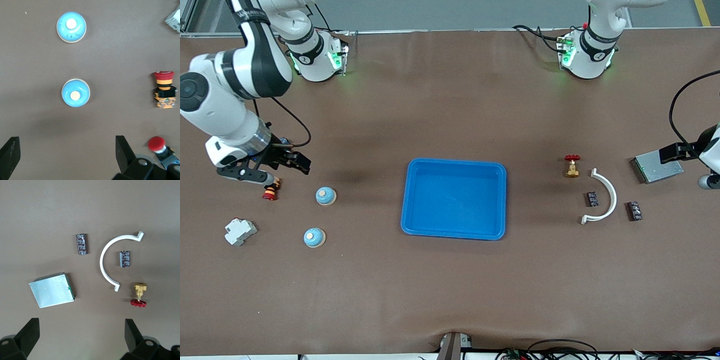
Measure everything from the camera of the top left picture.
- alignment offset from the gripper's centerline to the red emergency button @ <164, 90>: Right: 7.6 inches and up: 0.7 inches
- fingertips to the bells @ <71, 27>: 8.8 inches
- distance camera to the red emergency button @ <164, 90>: 13.3 inches
